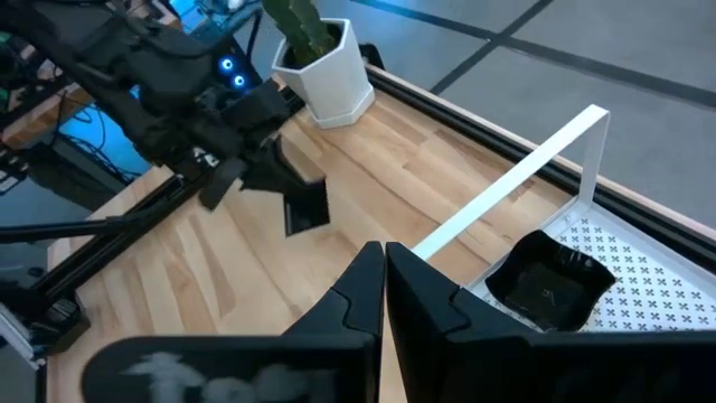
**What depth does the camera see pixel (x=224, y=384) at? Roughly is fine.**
Pixel (x=224, y=384) sits about 4 centimetres away.

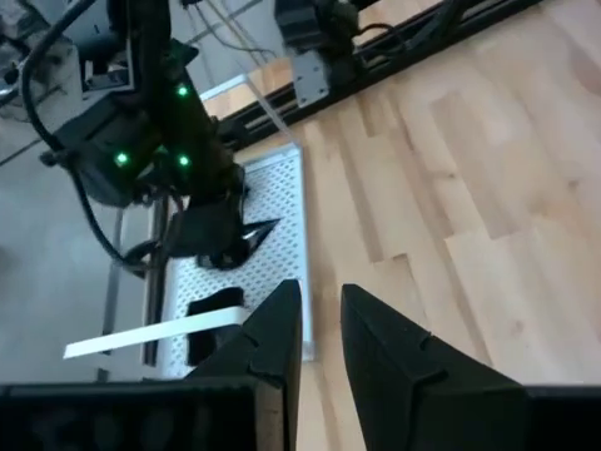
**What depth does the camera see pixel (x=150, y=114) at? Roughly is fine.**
Pixel (x=150, y=114) sits about 32 centimetres away.

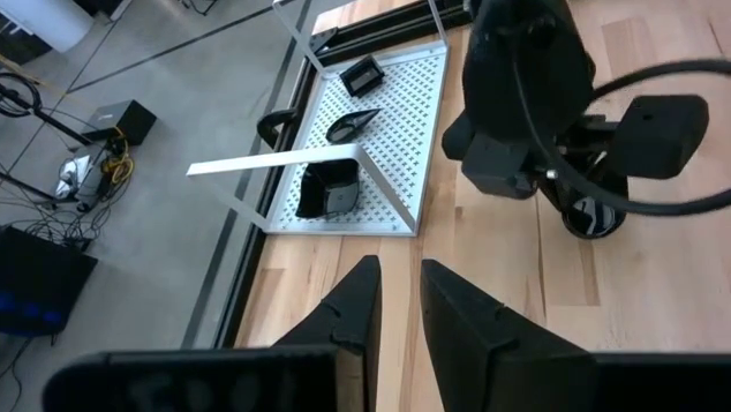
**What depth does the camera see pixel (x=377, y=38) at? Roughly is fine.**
Pixel (x=377, y=38) sits about 63 centimetres away.

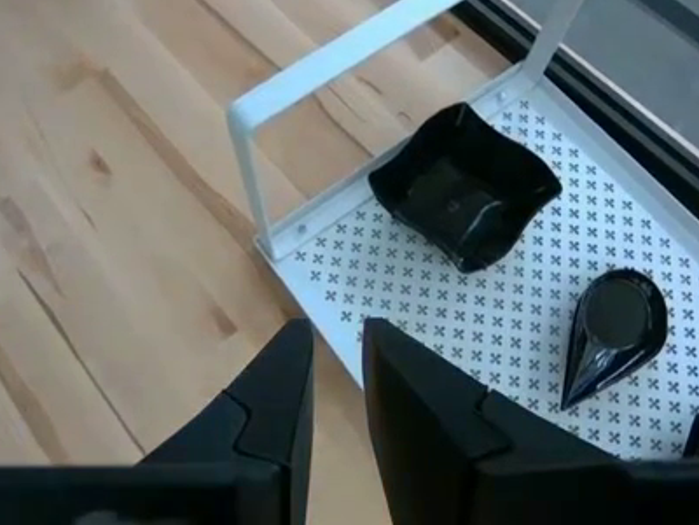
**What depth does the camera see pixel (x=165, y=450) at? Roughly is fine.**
Pixel (x=165, y=450) sits about 6 centimetres away.

